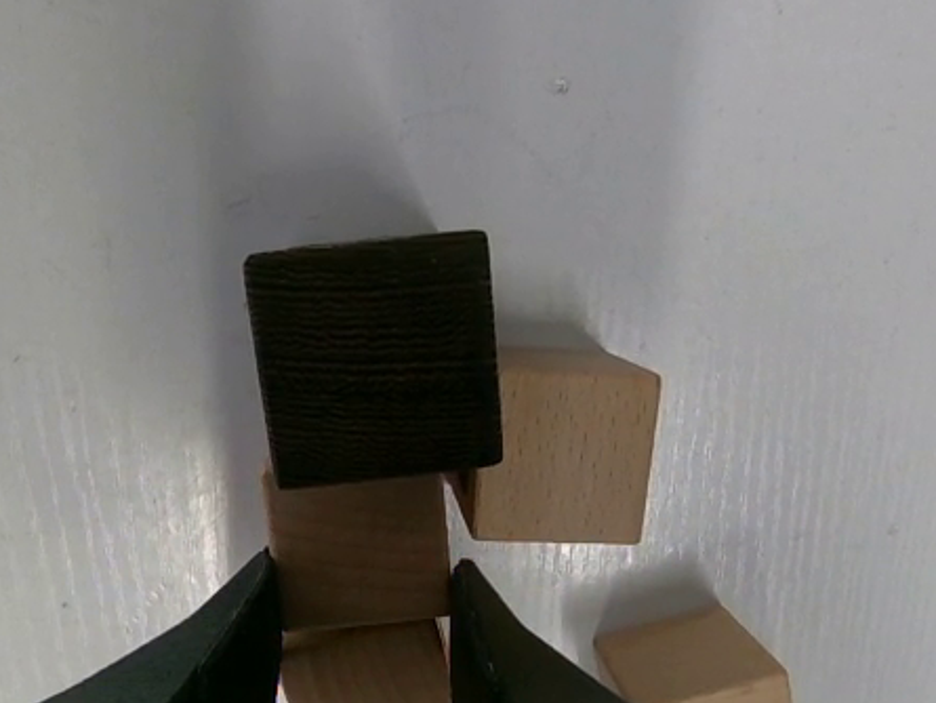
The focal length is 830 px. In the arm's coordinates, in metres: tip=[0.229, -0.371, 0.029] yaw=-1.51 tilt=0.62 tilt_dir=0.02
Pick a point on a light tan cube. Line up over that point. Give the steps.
Light tan cube: pixel (367, 689)
Where the gripper would land: (365, 570)
Gap right in the picture ≈ 0.001 m
Gap up in the picture ≈ -0.017 m
Picture right, in the arm's axes = (cos(yaw), sin(yaw)) = (cos(-1.51), sin(-1.51)) = (0.061, -0.998)
Picture up, in the arm's axes = (-sin(yaw), cos(yaw)) = (0.998, 0.061)
Move = gap right * picture right + gap up * picture up = 0.001 * (0.061, -0.998) + (-0.017) * (0.998, 0.061) = (-0.017, -0.002) m
New position = tip + move = (0.229, -0.371) + (-0.017, -0.002) = (0.212, -0.373) m
Distance to move = sqrt((-0.017)^2 + (-0.002)^2) = 0.017 m
Lined up already (within 0.02 m)? 0.017 < 0.02, so yes
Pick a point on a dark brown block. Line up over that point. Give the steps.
Dark brown block: pixel (371, 331)
Where the gripper would land: (365, 570)
Gap right in the picture ≈ 0.002 m
Gap up in the picture ≈ 0.047 m
Picture right, in the arm's axes = (cos(yaw), sin(yaw)) = (cos(-1.51), sin(-1.51)) = (0.061, -0.998)
Picture up, in the arm's axes = (-sin(yaw), cos(yaw)) = (0.998, 0.061)
Move = gap right * picture right + gap up * picture up = 0.002 * (0.061, -0.998) + 0.047 * (0.998, 0.061) = (0.047, 0.001) m
New position = tip + move = (0.229, -0.371) + (0.047, 0.001) = (0.276, -0.370) m
Distance to move = sqrt(0.047^2 + 0.001^2) = 0.047 m
Lined up already (within 0.02 m)? 0.047 >= 0.02, so no
